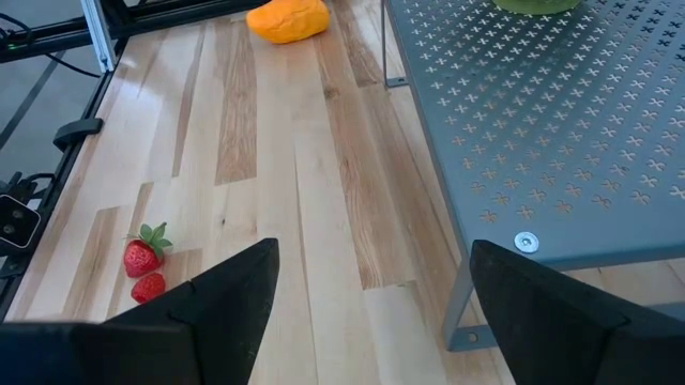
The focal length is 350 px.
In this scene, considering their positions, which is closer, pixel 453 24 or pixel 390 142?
pixel 453 24

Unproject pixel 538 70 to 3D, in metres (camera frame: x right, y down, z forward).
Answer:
(0.117, -0.075, 0.210)

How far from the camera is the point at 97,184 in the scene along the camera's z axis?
1.305 feet

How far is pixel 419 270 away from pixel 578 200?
15.2cm

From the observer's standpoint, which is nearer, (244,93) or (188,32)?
(244,93)

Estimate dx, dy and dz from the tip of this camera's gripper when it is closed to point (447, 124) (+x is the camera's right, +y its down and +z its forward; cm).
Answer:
(4.6, -5.7, 8.2)

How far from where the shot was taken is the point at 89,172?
41.1cm

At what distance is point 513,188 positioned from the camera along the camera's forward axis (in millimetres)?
161

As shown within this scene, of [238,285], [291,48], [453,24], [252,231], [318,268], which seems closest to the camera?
[238,285]

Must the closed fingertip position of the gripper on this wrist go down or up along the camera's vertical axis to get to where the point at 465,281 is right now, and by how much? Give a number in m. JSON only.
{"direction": "down", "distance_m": 0.022}

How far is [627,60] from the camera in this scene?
0.20 metres

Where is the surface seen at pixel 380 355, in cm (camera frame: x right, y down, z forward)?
(2.6, 11.6, 25.1)

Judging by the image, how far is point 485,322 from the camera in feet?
0.84

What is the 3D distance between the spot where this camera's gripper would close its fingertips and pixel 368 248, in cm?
19.6

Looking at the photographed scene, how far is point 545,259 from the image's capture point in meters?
0.14

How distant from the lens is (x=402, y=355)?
0.25 m

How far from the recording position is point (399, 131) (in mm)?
385

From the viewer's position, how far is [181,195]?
370mm

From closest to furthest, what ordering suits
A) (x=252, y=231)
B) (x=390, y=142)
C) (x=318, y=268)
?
(x=318, y=268), (x=252, y=231), (x=390, y=142)

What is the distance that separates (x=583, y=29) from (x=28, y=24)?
0.87 metres

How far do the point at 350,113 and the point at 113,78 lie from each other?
1.299ft

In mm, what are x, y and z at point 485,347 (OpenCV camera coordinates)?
(98, 107, 243)

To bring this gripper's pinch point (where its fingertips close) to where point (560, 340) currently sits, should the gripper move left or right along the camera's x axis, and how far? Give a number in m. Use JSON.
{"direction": "right", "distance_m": 0.032}

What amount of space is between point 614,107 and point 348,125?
26.1 cm

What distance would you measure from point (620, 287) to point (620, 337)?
0.26 metres

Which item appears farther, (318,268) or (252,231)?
(252,231)

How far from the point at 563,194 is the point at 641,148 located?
49 millimetres
